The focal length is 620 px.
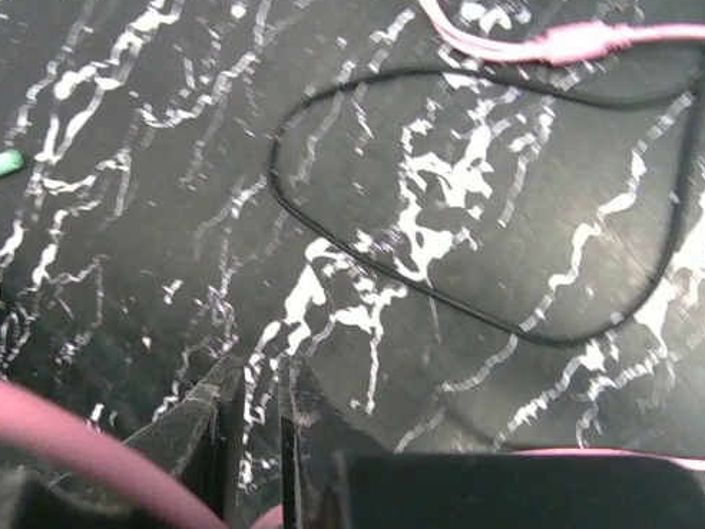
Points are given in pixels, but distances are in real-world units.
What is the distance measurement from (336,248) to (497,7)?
137 mm

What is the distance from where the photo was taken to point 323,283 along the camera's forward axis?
1.063 feet

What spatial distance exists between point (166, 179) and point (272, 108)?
0.078 m

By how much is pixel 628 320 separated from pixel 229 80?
0.784 feet

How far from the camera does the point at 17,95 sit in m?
0.409

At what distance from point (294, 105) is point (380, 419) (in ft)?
0.561

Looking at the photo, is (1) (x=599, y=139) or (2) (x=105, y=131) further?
(2) (x=105, y=131)

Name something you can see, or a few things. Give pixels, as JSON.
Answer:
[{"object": "thin black cord", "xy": [483, 317]}]

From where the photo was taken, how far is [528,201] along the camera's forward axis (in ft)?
0.963

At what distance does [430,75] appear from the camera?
314 millimetres

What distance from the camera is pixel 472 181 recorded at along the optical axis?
30.3 cm

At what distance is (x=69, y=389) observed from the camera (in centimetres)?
37.5

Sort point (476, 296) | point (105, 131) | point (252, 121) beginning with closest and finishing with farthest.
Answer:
point (476, 296)
point (252, 121)
point (105, 131)

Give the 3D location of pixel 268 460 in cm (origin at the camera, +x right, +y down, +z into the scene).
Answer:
(-4.5, 10.5, 32.6)

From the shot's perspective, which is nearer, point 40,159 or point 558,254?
point 558,254

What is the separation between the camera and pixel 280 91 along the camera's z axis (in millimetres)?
341

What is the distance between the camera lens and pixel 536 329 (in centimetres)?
28.8

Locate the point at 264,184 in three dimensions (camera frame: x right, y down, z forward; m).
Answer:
(-0.049, -0.044, 0.339)
